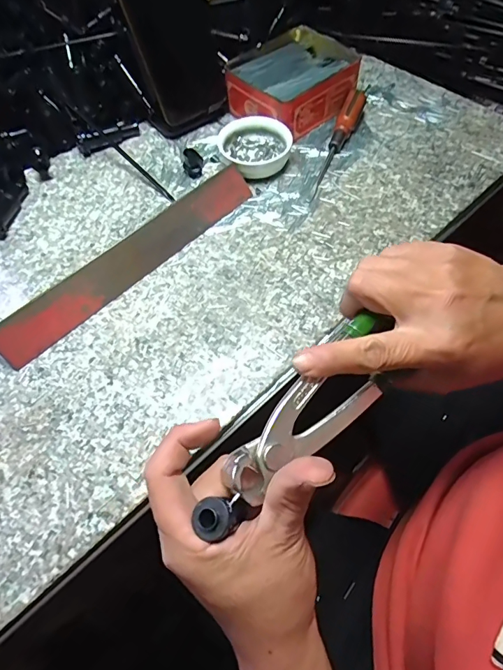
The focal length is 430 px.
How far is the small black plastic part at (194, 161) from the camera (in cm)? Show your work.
Edges: (193, 148), (193, 179)
Real size across the line of sight ≈ 3.1 cm
Size in the image = 179 - 148 = 31 px
Depth = focal length * real size / size in the image = 430 * 3.1 / 31 = 43.0 cm
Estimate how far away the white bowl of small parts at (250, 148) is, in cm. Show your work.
Edges: (216, 144), (292, 144)
Real size across the line of sight ≈ 7.6 cm
Size in the image = 292 - 216 = 76 px
Depth = focal length * real size / size in the image = 430 * 7.6 / 76 = 43.0 cm
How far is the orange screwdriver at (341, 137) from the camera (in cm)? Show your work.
Edges: (364, 91), (310, 199)
Real size across the line of sight ≈ 12.2 cm
Size in the image = sqrt((364 - 310)^2 + (199 - 91)^2) = 121 px
Depth = focal length * real size / size in the image = 430 * 12.2 / 121 = 43.4 cm
